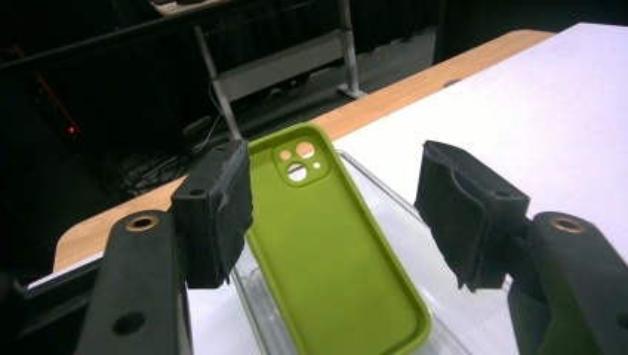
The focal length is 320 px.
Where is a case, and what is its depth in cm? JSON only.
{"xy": [333, 250], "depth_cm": 19.6}
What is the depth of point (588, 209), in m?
0.24
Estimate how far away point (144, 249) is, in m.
0.07
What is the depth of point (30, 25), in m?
1.24
